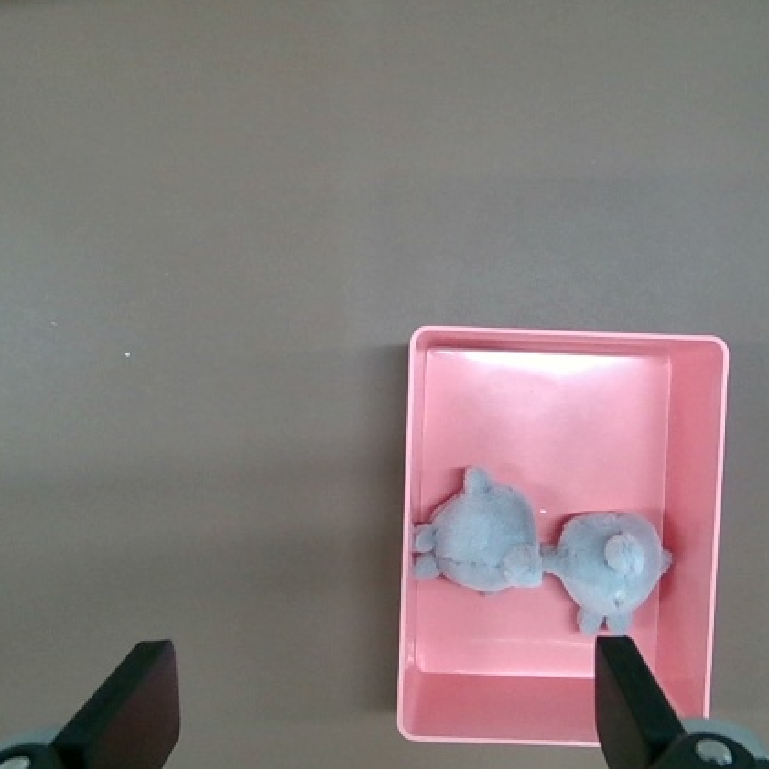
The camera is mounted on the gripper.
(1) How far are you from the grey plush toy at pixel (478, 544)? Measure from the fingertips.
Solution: 41.7 cm
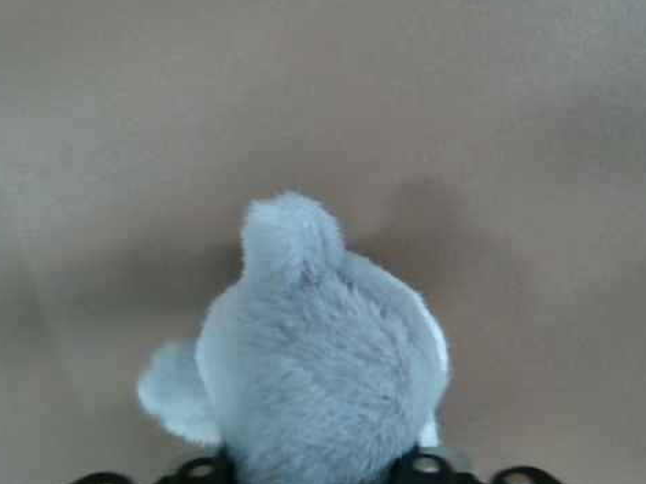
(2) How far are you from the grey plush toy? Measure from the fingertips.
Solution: 4.9 cm
